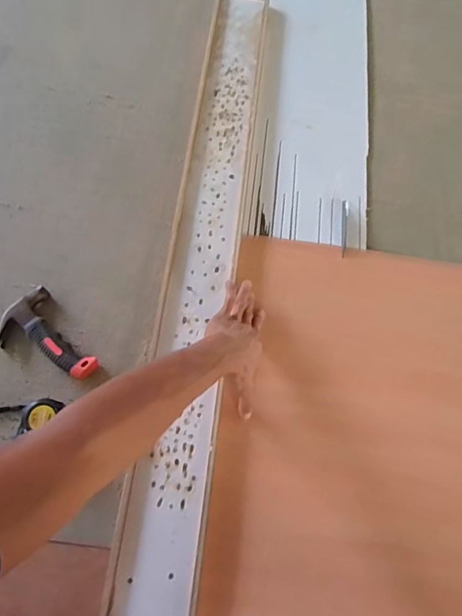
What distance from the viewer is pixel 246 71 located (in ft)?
2.972

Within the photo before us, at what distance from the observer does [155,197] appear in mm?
796

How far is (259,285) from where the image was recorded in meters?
0.737

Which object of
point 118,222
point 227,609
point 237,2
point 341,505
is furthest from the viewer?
point 237,2

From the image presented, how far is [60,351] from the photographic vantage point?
25.88 inches

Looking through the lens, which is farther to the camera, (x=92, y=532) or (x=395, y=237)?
(x=395, y=237)

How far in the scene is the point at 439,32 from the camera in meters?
0.993

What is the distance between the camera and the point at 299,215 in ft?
2.633

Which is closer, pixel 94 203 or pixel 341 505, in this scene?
pixel 341 505

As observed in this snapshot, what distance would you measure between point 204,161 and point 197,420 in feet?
1.457

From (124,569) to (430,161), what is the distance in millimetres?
819

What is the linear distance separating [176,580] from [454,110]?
3.051 ft

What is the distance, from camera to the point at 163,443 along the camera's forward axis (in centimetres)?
62.7

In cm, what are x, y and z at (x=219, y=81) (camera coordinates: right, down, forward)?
(-2.2, -43.0, 88.3)

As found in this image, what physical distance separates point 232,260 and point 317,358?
20.2 centimetres

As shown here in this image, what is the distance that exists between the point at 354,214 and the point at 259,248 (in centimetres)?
18.1

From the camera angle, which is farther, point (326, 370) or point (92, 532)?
point (326, 370)

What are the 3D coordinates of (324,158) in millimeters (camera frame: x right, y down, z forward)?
(170, -272, 854)

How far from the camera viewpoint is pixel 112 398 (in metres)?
0.379

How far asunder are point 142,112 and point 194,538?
2.345ft

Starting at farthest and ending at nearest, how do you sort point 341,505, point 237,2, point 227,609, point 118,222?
point 237,2 → point 118,222 → point 341,505 → point 227,609

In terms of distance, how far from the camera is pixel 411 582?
0.610 metres

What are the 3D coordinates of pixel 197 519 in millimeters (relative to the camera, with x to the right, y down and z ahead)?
(-43, 267, 594)
